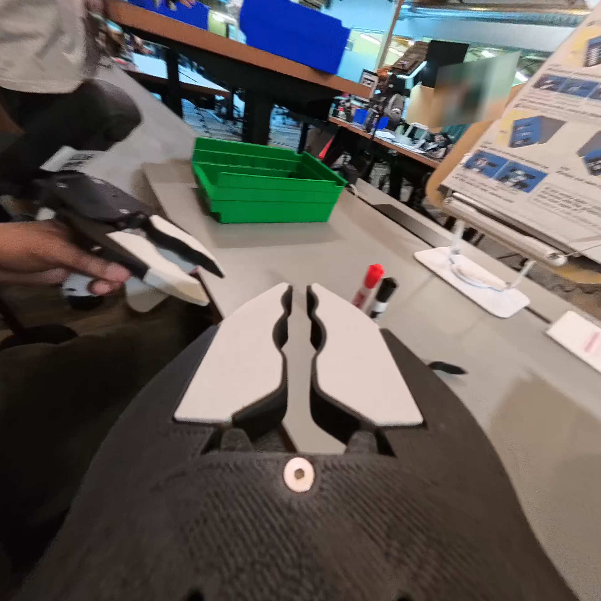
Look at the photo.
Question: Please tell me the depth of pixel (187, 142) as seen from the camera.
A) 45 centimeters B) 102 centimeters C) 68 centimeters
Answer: C) 68 centimeters

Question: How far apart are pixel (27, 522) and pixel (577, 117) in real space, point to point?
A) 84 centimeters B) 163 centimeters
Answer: A) 84 centimeters

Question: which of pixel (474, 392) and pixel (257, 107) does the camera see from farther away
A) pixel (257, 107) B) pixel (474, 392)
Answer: A) pixel (257, 107)

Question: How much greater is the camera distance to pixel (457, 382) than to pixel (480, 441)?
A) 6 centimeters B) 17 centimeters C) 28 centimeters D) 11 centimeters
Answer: C) 28 centimeters

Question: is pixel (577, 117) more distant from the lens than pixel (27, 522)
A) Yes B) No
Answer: A) Yes

